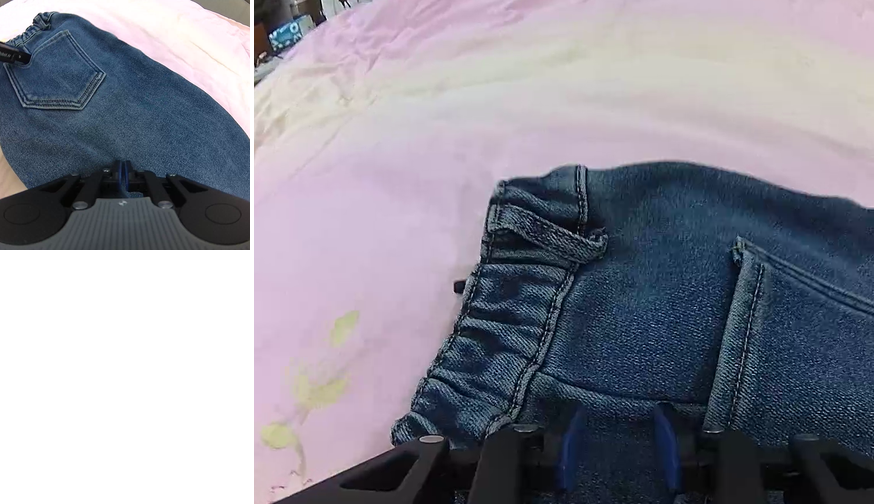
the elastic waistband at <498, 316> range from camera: 0.162 m
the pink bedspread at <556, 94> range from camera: 0.365 m
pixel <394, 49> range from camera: 0.555 m
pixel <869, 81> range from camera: 0.355 m
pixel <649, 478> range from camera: 0.125 m
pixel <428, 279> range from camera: 0.228 m
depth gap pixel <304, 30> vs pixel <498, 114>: 1.000 m
